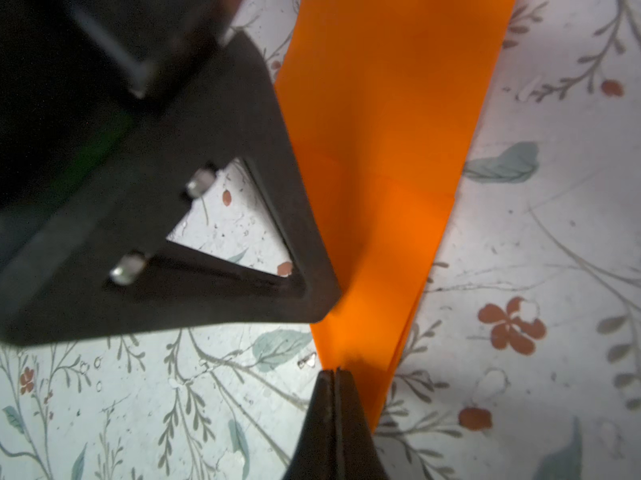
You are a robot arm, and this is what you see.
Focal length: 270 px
Q1. Estimate depth: the surface at x=528, y=422.
a: 0.076 m
b: 0.035 m
c: 0.164 m
A1. a

Q2. At what distance from the camera does the surface at x=38, y=361 appear?
a: 0.767 m
b: 0.182 m
c: 0.294 m
d: 0.475 m
A2. b

Q3. Kindly provide the distance between the surface at x=528, y=422 and the surface at x=317, y=281.
a: 0.073 m
b: 0.047 m
A3. a

Q4. From the camera's point of view, how much farther is the surface at x=307, y=81 than the surface at x=633, y=423?
a: 0.017 m
b: 0.060 m
c: 0.009 m
d: 0.032 m
A4. b

Q5. what is distance of the surface at x=347, y=263 to the camera
a: 0.105 m
b: 0.055 m
A5. a

